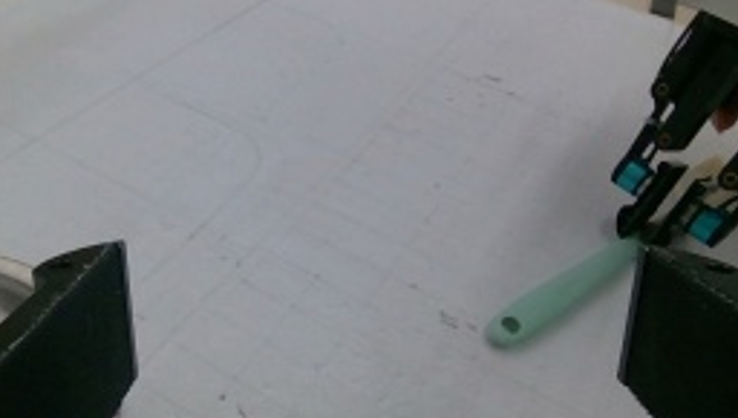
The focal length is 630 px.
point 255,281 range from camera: 25 cm
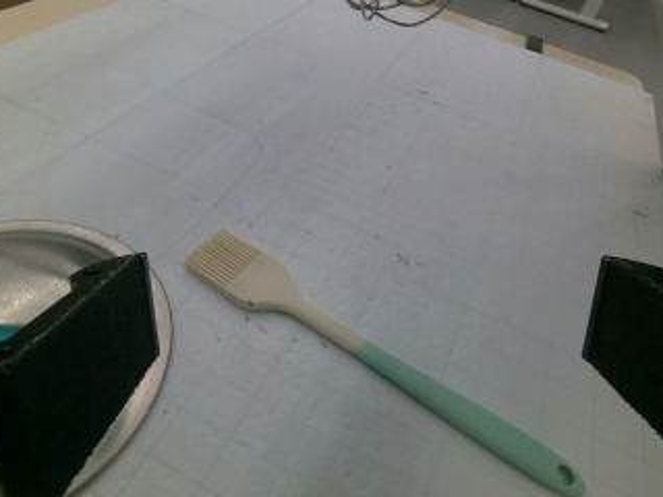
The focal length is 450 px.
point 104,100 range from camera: 31 cm
